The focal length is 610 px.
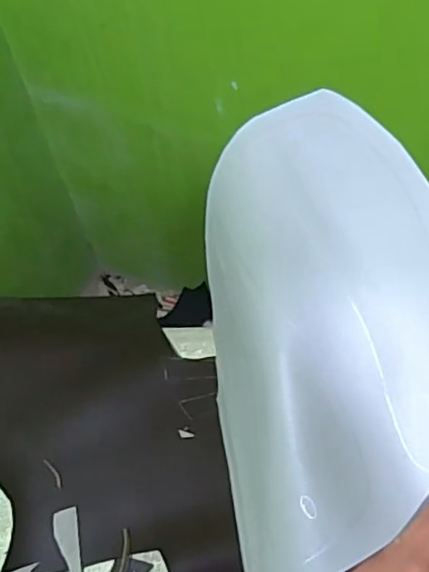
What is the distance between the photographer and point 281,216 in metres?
0.392

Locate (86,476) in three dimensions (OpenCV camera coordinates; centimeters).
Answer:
(-16.3, 24.5, 78.2)

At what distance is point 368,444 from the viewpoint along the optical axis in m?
0.340

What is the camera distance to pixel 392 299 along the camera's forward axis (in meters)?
0.359

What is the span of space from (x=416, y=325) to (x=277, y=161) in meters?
0.140

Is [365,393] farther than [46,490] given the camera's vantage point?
No

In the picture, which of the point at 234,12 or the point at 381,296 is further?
the point at 234,12

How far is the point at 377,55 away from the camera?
0.993 metres

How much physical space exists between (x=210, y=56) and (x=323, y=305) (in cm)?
83.7

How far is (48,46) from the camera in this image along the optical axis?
47.86 inches

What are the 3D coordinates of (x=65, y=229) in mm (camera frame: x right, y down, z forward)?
(-358, -130, 1574)

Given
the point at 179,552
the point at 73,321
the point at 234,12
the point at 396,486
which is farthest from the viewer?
the point at 234,12

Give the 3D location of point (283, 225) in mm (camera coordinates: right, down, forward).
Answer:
(44, -37, 389)

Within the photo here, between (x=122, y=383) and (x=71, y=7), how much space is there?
0.666m

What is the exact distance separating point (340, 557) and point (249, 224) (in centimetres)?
21.3

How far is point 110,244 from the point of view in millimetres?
1687

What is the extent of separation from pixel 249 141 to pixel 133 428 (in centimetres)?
49.4

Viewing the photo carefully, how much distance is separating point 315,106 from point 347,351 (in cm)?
16.7

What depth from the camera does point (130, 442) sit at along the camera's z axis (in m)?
0.800

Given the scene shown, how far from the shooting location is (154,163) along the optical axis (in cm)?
134.4

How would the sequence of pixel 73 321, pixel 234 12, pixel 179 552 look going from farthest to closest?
pixel 234 12
pixel 73 321
pixel 179 552

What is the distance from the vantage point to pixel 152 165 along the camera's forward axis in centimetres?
135.1

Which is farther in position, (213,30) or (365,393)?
(213,30)
